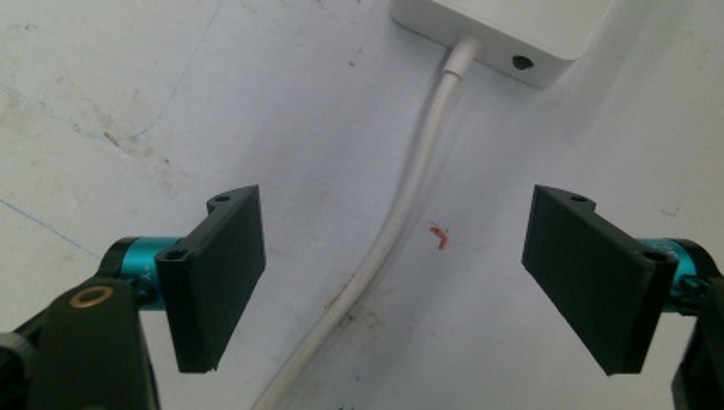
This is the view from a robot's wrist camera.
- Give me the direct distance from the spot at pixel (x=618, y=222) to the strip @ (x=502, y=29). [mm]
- 100 mm
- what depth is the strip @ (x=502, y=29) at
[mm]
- 146 mm
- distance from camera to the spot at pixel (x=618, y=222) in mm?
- 165 mm
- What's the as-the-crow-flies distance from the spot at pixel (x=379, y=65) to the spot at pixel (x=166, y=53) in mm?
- 111 mm
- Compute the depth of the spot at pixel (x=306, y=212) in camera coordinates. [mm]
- 179 mm
